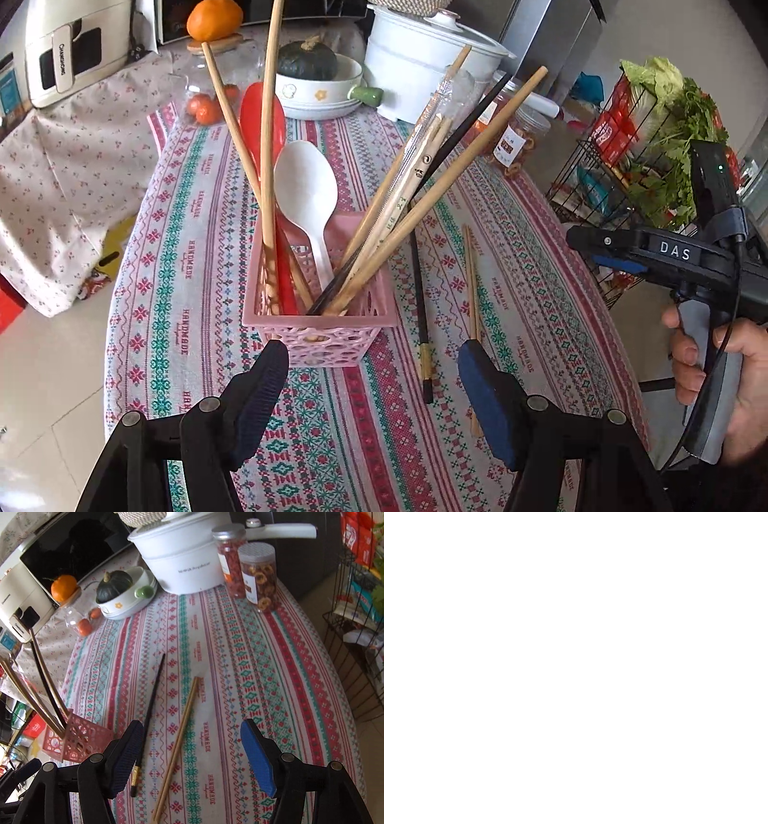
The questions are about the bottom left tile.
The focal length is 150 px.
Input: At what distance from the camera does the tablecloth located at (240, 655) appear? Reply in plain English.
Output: Depth: 270mm.
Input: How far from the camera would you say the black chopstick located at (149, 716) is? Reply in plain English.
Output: Its depth is about 269mm.
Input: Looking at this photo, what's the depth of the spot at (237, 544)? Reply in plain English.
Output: The depth is 227mm.
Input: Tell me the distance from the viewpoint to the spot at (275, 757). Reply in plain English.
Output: It's roughly 73mm from the lens.
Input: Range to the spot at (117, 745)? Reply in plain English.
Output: Somewhere near 83mm.
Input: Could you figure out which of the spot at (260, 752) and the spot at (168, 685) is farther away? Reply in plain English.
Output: The spot at (168, 685) is farther.
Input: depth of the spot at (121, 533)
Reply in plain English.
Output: It's 418mm away.
